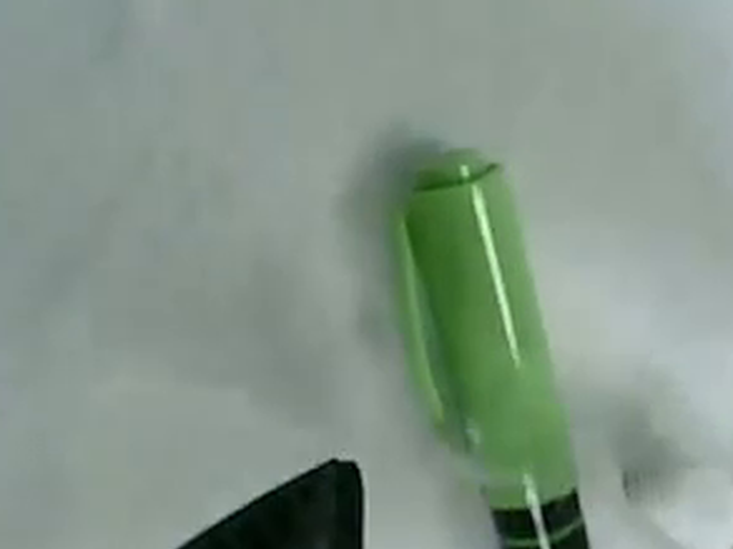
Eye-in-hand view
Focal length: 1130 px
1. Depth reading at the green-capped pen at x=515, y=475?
5.4 inches
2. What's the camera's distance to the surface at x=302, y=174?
5.4 inches
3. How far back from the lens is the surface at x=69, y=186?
5.3 inches
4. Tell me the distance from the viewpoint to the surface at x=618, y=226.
5.6 inches
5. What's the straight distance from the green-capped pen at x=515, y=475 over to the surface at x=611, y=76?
2.0 inches
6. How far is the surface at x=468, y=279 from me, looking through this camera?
5.2 inches
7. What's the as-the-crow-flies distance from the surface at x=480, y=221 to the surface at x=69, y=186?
1.9 inches
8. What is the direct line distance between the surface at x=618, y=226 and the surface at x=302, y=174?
1.6 inches
